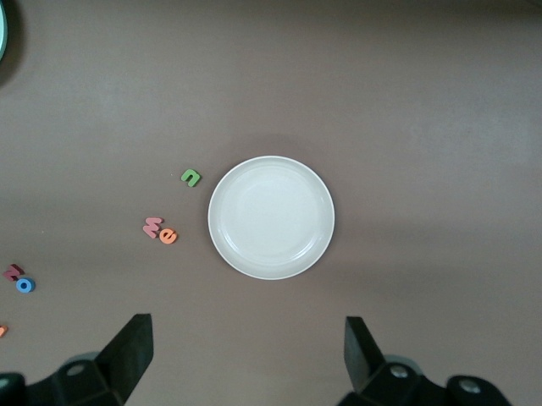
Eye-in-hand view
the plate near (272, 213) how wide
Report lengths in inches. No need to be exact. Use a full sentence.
The width across the plate near (272, 213) works out to 8 inches.

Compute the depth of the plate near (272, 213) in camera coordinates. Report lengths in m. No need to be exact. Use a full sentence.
The range from the camera to the plate near (272, 213) is 0.53 meters.

